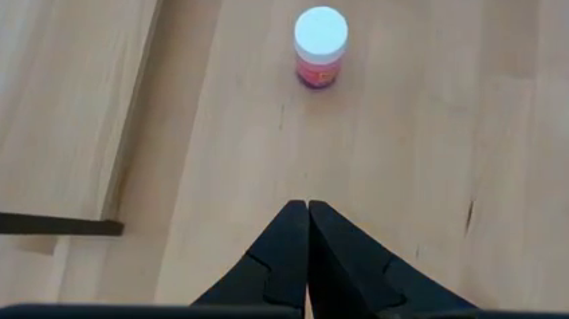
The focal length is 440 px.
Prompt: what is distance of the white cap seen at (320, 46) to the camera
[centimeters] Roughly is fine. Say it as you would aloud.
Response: Thirty-one centimetres.

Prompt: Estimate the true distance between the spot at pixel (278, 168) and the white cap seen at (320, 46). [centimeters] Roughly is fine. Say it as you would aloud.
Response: Eleven centimetres.

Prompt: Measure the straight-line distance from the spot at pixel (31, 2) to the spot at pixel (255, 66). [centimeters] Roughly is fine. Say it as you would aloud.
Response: Twenty centimetres.

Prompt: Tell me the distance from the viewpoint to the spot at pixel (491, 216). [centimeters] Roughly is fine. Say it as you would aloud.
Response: Thirty-six centimetres.

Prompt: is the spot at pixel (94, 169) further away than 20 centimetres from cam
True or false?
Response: True.

